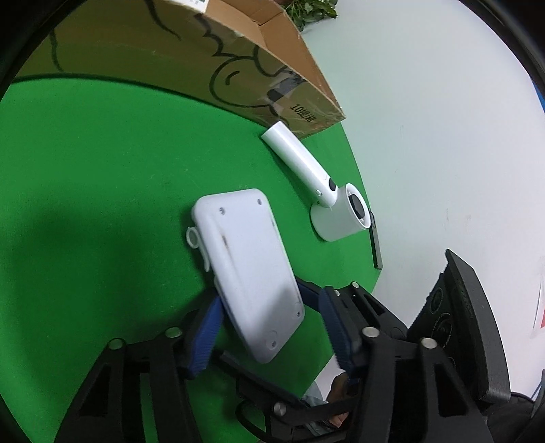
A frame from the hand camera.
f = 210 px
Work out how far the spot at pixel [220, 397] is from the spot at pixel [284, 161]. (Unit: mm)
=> 236
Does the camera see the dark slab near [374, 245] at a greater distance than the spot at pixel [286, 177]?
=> yes
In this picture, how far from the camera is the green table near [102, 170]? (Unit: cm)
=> 8.9
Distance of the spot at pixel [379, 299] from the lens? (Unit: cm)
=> 66.6
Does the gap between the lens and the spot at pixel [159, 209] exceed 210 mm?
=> no
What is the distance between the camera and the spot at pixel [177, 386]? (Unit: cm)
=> 4.7
